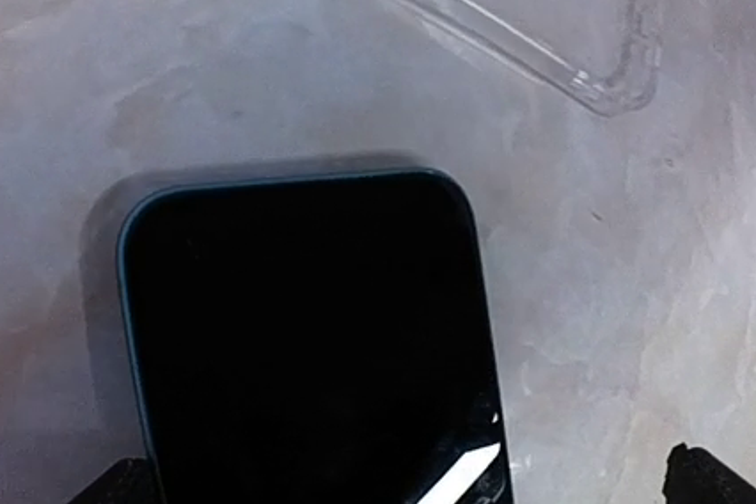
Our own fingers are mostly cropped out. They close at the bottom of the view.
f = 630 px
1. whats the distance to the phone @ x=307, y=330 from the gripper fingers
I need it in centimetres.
3.4 centimeters
